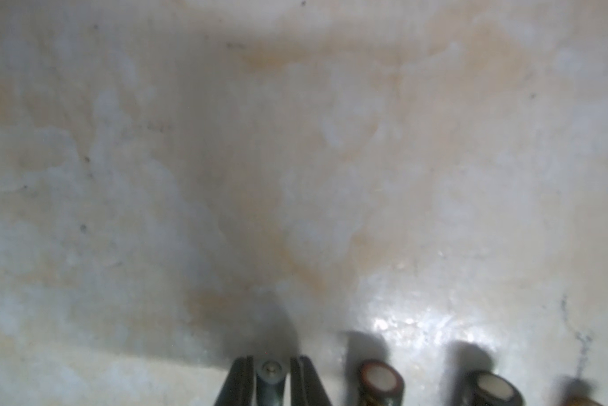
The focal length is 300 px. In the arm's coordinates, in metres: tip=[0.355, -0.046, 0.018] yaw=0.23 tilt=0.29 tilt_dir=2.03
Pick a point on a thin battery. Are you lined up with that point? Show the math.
Thin battery: at (269, 401)
Where the gripper would land: (280, 370)
Offset right in the image: about -0.004 m
Offset up in the image: about -0.006 m
Image right, in the arm's axes = (cos(yaw), sin(yaw)) = (cos(0.23), sin(0.23)) = (0.974, 0.228)
Image up, in the arm's axes = (-sin(yaw), cos(yaw)) = (-0.228, 0.974)
Move = offset right * image right + offset up * image up = -0.004 * (0.974, 0.228) + (-0.006) * (-0.228, 0.974) = (-0.003, -0.007) m
Goal = tip + move = (0.355, -0.046) + (-0.003, -0.007) = (0.352, -0.053) m
Length of the move = sqrt((-0.003)^2 + (-0.007)^2) = 0.008 m
Lined up (within 0.02 m)? 0.008 < 0.02, so yes
